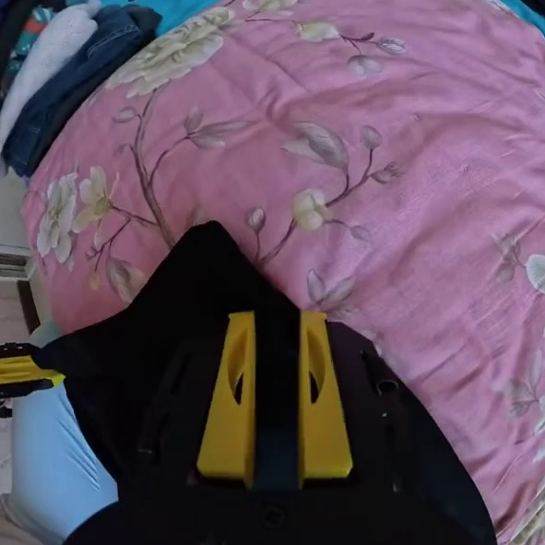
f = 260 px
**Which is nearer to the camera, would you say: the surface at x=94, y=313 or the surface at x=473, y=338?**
the surface at x=473, y=338

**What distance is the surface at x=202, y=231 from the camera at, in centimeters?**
about 16.1 centimeters

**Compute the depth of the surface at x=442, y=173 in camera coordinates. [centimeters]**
about 12.3 centimeters

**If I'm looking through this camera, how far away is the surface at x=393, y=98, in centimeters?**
about 13.4 centimeters

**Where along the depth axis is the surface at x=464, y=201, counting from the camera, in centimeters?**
about 11.9 centimeters

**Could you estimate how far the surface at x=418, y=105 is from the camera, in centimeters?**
about 13.1 centimeters

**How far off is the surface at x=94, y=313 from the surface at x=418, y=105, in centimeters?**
about 29.0 centimeters

